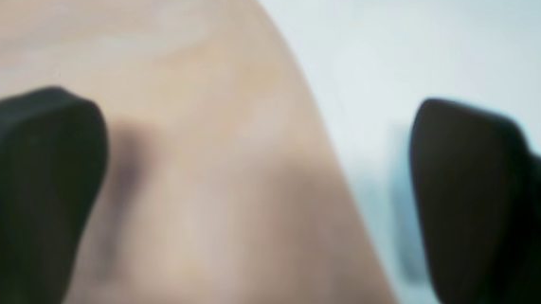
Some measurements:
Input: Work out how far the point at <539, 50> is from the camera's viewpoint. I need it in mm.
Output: Estimated at 173mm.
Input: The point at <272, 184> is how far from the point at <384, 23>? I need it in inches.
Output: 2.7in or so.
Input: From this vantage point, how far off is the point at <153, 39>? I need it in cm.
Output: Somewhere near 18.1cm.
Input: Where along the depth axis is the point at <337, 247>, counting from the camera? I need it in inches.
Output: 6.3in, roughly.
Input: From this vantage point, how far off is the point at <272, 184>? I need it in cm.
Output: 16.6cm from the camera.
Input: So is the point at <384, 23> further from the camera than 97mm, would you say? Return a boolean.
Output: True
